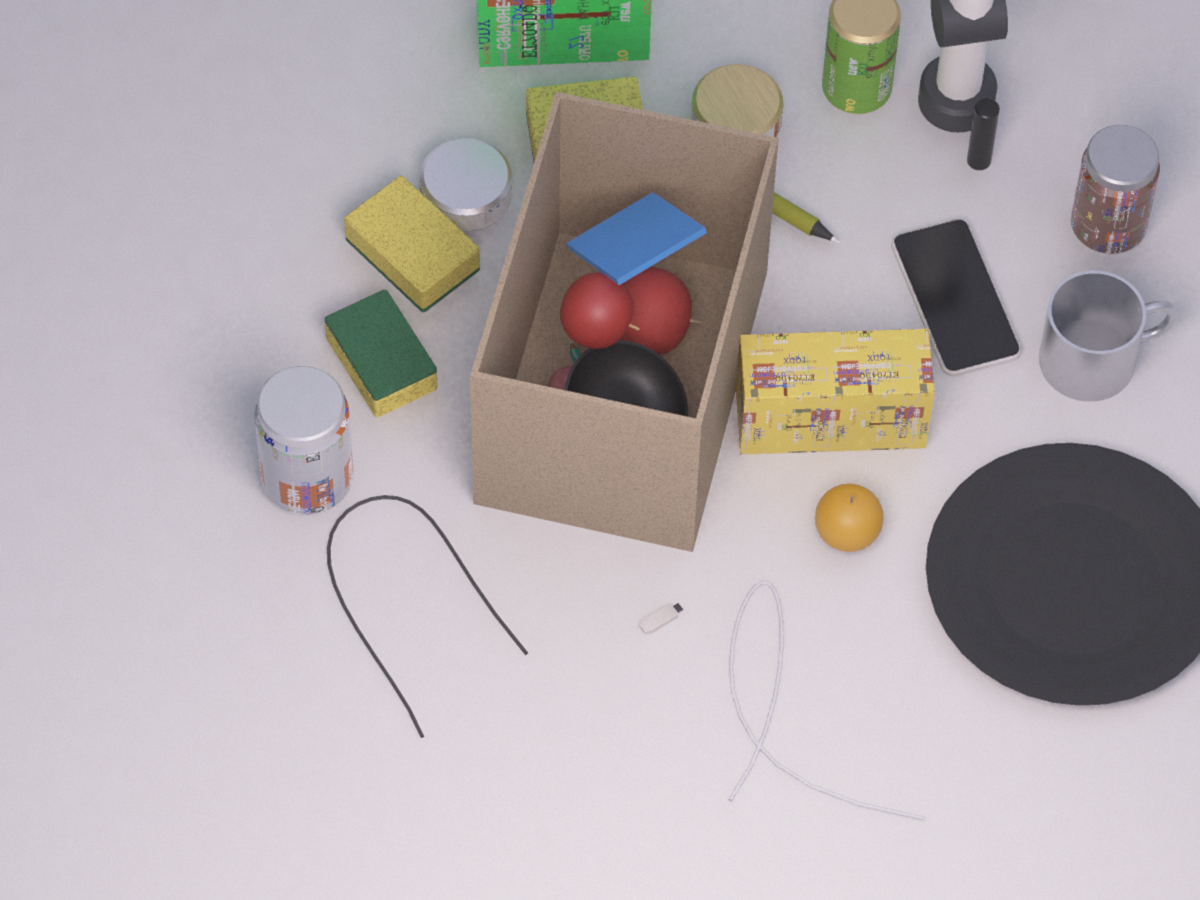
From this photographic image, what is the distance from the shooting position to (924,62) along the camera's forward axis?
413.6 cm

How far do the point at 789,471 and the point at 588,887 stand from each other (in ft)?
1.46

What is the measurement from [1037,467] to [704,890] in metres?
0.51

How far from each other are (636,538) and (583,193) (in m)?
0.33

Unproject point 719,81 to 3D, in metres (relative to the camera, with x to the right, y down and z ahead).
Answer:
(0.111, -0.343, 4.080)

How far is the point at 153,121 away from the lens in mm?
4091

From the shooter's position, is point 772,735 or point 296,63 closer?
point 772,735

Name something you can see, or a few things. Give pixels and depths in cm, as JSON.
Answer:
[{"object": "plug", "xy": [660, 618], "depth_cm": 382.6}, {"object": "can", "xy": [468, 182], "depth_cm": 402.0}]

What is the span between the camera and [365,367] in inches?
154.25

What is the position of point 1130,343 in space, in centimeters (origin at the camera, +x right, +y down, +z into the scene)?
(47.0, -9.4, 388.6)

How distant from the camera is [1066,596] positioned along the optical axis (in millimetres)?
3847

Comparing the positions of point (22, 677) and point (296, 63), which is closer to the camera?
point (22, 677)

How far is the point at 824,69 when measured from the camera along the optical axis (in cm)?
408.6

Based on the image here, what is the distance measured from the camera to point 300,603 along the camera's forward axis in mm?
3838

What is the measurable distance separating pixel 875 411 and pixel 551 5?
0.51 m

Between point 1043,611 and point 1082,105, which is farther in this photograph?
point 1082,105

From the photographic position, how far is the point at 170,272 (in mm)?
4008

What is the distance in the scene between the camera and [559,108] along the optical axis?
3852 millimetres
